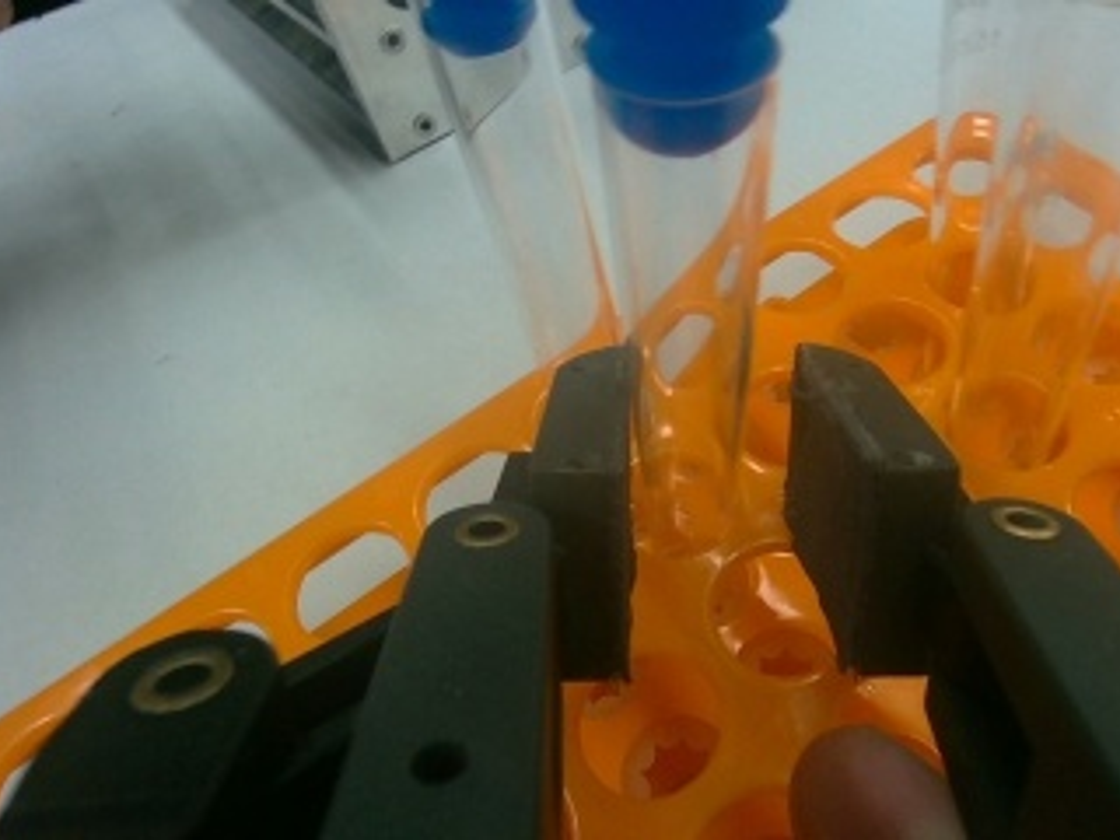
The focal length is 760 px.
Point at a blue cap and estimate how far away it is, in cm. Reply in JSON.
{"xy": [680, 54], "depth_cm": 4.5}
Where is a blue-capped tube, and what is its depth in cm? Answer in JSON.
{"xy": [491, 36], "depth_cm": 8.0}
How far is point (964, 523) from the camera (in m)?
0.071
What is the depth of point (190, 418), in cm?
21.0
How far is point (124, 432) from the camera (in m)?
0.211
